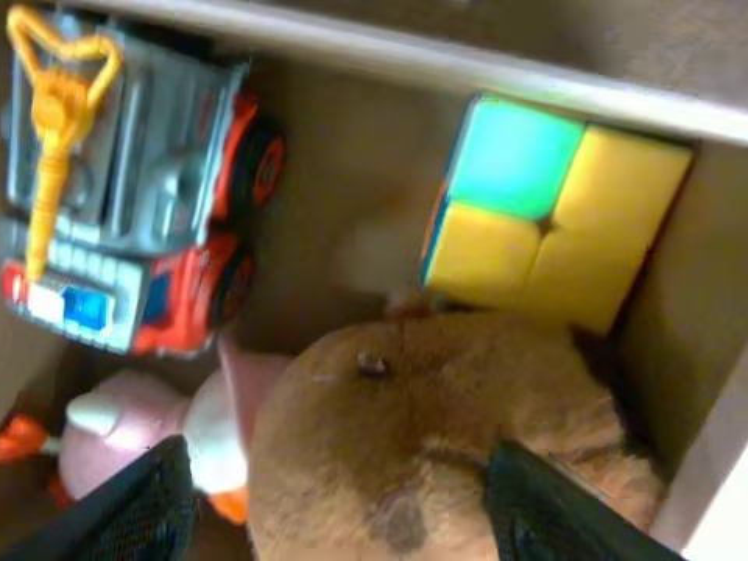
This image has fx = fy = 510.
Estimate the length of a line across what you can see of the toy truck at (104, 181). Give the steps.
Physical size ≈ 7.3 cm
Edge pixels: (6, 176), (272, 190)
Apparent size = √((272 − 6)² + (190 − 176)²) = 266 px
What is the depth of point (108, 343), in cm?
13.3
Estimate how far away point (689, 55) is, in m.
0.153
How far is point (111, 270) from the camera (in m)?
0.125
